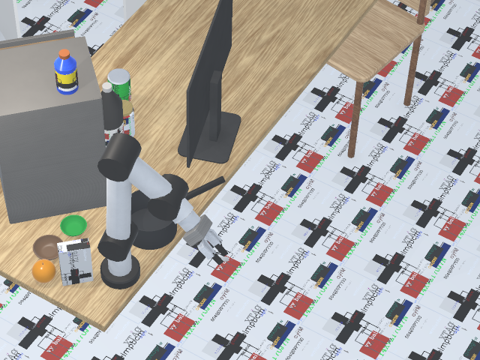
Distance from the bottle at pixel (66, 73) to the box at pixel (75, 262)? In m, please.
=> 0.6 m.
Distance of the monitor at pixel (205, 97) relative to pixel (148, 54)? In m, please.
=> 0.6 m.
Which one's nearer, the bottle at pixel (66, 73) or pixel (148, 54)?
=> The bottle at pixel (66, 73).
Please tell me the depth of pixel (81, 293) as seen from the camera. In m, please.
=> 4.3 m.
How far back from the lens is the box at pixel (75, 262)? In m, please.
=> 4.2 m.
